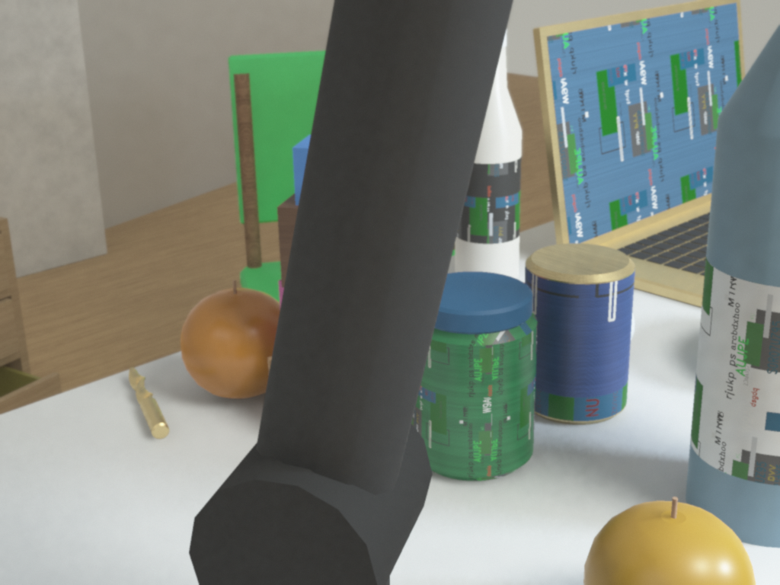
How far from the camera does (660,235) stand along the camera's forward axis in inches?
43.43

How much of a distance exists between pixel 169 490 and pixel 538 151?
4228 mm

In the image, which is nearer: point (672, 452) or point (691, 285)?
point (672, 452)

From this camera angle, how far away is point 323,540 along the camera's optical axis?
1.325 feet

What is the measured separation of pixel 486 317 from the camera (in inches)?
25.58

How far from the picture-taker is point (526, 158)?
4682 mm

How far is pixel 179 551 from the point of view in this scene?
62.6 centimetres

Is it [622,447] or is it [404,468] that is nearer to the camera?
[404,468]

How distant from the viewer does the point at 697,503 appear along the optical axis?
2.111 feet

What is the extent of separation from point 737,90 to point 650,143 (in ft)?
1.844

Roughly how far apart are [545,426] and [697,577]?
27.0 cm

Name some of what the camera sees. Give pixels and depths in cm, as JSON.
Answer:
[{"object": "bottle", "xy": [493, 190], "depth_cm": 98.6}, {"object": "can", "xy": [581, 330], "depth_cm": 73.0}]

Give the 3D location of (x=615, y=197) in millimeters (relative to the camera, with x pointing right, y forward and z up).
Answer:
(224, 1095, 94)

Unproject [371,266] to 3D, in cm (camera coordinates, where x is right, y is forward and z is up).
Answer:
(-0.6, 37.4, 0.9)

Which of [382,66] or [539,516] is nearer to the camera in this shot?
[382,66]

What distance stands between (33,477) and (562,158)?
566mm

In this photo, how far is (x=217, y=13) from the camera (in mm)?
4151

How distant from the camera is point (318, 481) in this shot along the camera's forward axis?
1.331ft
